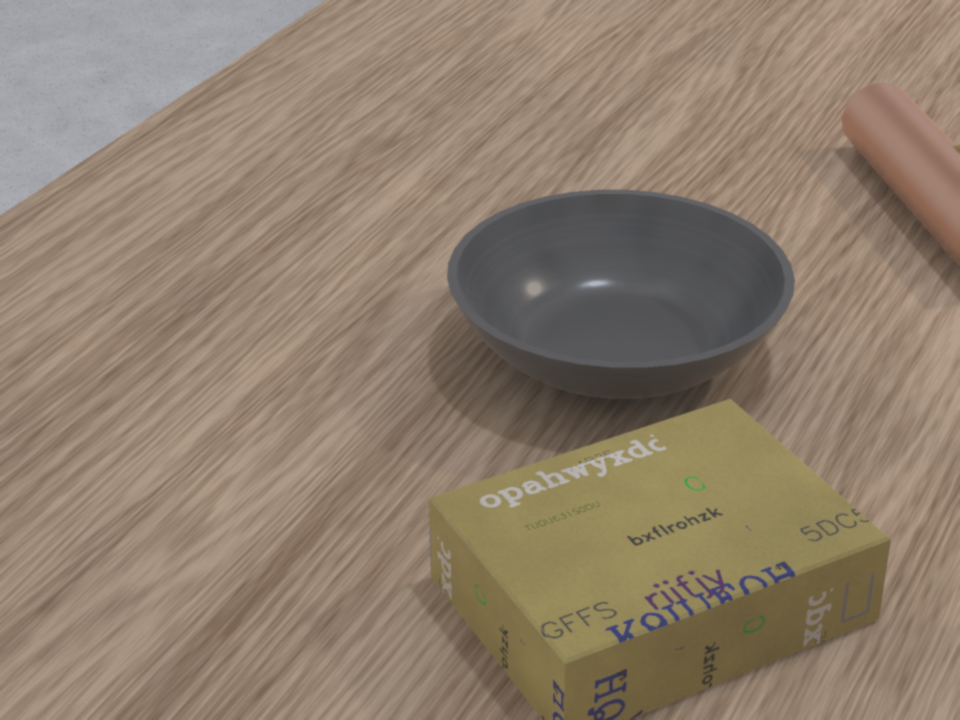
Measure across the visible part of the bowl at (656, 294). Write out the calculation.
Actual size ≈ 10.2 cm
Opposite edges: (451, 294), (792, 294)
Size in the image = 792 − 451 = 341 px
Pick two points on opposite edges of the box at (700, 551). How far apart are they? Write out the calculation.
Actual size ≈ 10.0 cm
Opposite edges: (471, 627), (848, 502)
Size in the image = √((848 − 471)² + (627 − 502)²) = 397 px
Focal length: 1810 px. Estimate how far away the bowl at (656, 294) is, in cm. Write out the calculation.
Distance from the camera = focal length × actual size / size in the image = 1810 × 10.2 / 341 = 54.1 cm
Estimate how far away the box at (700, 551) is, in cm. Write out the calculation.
Distance from the camera = focal length × actual size / size in the image = 1810 × 10.0 / 397 = 45.6 cm
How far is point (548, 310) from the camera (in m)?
0.580
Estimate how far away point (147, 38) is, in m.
2.556
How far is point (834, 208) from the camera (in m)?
0.644
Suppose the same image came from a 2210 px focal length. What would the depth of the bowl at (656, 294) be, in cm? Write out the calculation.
Distance from the camera = focal length × actual size / size in the image = 2210 × 10.2 / 341 = 66.1 cm
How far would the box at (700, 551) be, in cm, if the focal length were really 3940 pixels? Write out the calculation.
Distance from the camera = focal length × actual size / size in the image = 3940 × 10.0 / 397 = 99.2 cm
